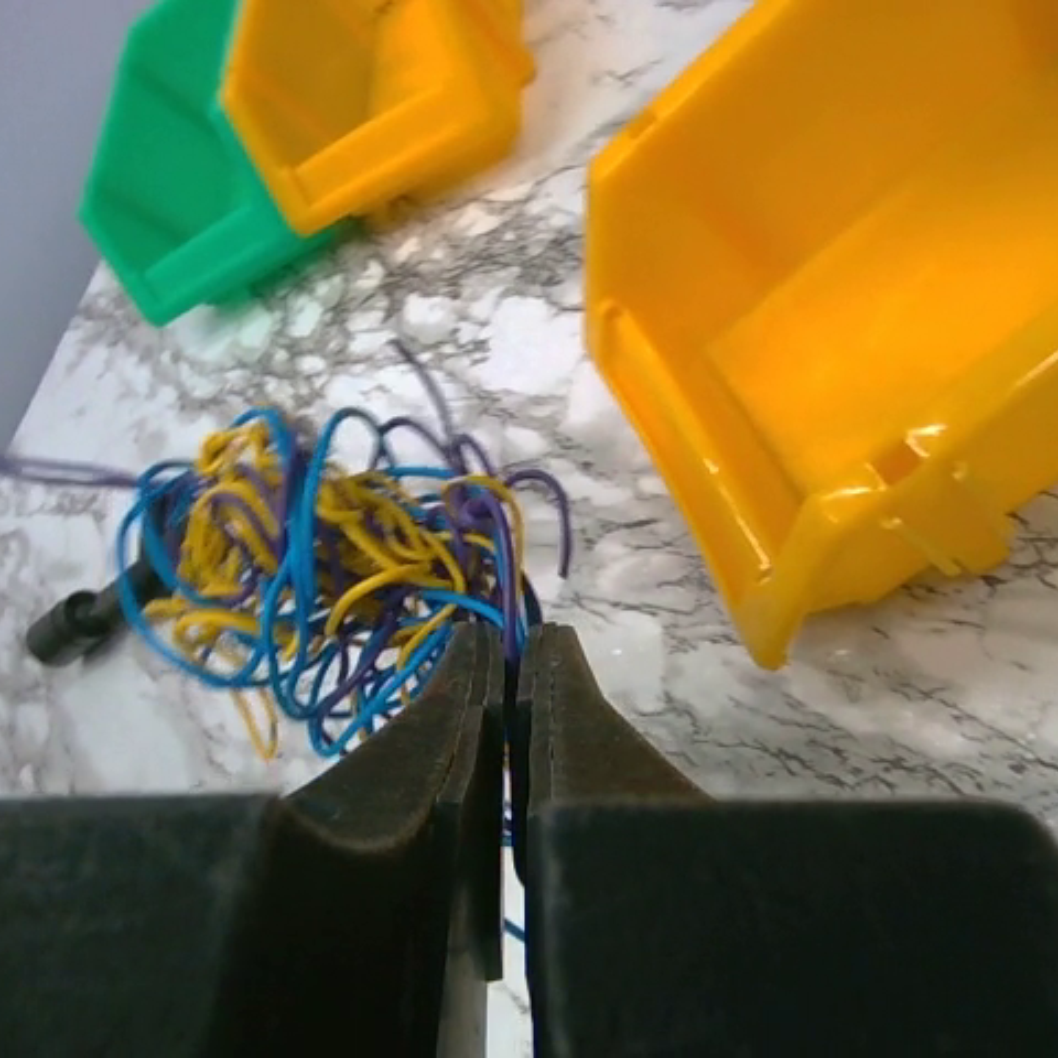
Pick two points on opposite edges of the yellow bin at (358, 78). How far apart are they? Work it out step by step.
Actual span ≈ 13.2 cm
Edge pixels: (228, 116), (519, 116)
Span in pixels = 519 - 228 = 291 px
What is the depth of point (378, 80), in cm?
46.7
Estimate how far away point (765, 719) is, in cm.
23.2
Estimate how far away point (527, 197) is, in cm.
36.6
